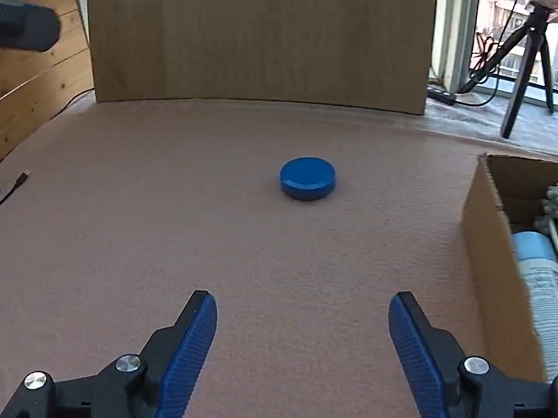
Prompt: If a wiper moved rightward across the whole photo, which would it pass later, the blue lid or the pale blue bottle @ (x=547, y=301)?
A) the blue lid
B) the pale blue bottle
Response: B

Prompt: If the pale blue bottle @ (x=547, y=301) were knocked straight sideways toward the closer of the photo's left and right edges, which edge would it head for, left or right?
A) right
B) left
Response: A

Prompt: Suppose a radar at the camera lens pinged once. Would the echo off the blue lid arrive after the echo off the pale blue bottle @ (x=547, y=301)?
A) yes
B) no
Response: A

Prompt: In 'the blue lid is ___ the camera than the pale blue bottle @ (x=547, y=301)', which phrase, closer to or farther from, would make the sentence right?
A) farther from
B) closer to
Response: A

